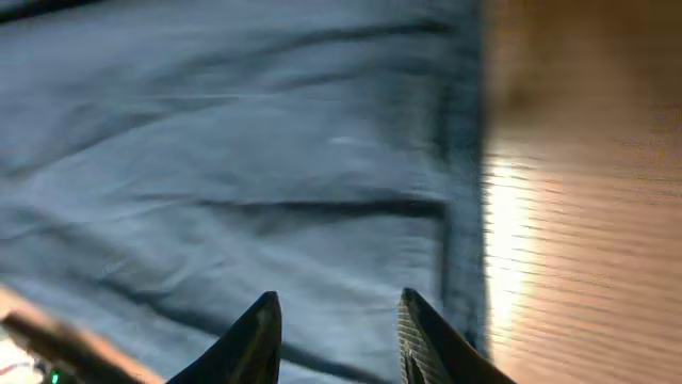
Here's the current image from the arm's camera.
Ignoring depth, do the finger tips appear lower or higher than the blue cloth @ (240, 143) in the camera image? lower
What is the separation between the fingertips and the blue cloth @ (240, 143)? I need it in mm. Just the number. 104
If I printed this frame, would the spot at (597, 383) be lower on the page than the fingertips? yes
